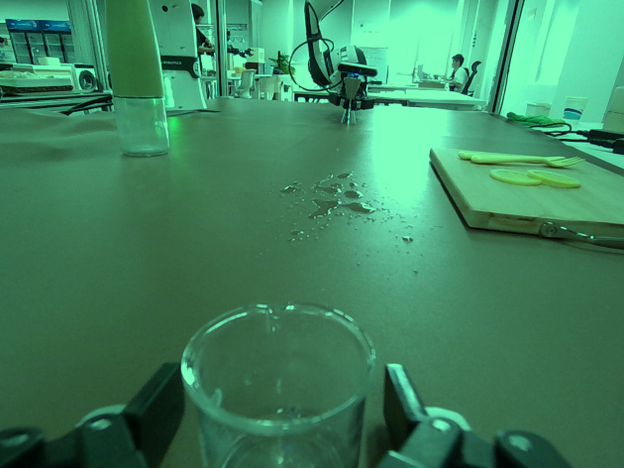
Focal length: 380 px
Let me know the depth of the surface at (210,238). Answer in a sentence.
In this image, the depth of the surface at (210,238) is roughly 31 cm.
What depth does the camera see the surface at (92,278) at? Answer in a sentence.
The scene depth at the surface at (92,278) is 24 cm.
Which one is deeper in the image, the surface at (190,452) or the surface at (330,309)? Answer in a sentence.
Ranking the surface at (330,309) and the surface at (190,452) by depth, the farther comes out as the surface at (330,309).
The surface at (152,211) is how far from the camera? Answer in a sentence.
By my estimate, the surface at (152,211) is 36 cm from the camera.
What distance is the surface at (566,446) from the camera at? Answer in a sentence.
In this image, the depth of the surface at (566,446) is roughly 14 cm.
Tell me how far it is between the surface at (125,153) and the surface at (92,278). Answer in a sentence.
The surface at (125,153) and the surface at (92,278) sit about 39 cm from each other.
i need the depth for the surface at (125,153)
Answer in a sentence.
By my estimate, the surface at (125,153) is 57 cm from the camera.
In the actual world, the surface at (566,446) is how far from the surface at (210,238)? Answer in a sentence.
A straight line from the surface at (566,446) to the surface at (210,238) would be 25 cm long.
